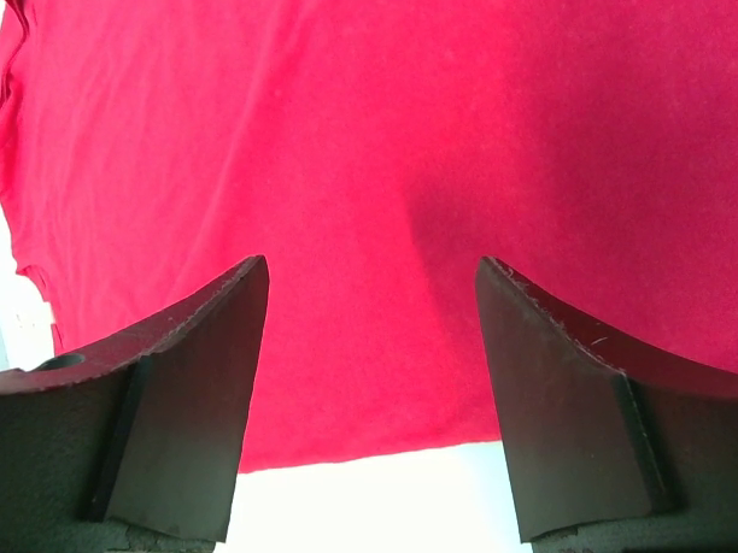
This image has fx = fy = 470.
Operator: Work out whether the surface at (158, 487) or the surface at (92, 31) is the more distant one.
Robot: surface at (92, 31)
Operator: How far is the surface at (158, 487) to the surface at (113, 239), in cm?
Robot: 34.3
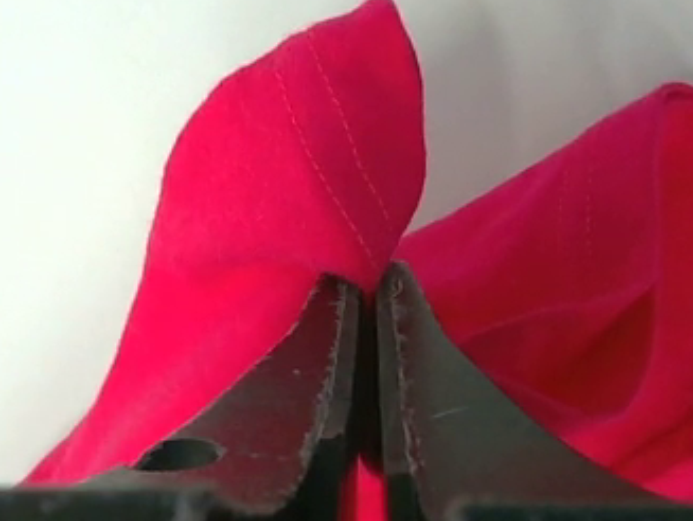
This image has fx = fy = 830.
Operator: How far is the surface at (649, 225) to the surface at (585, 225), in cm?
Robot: 1.6
